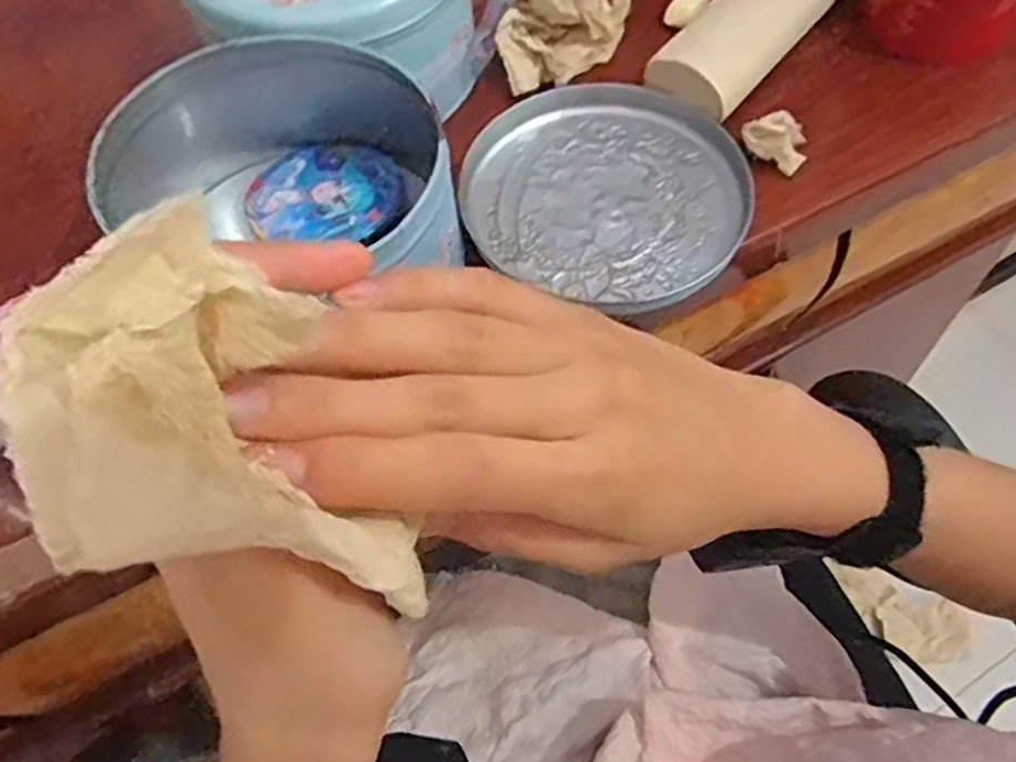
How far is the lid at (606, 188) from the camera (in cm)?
37.6
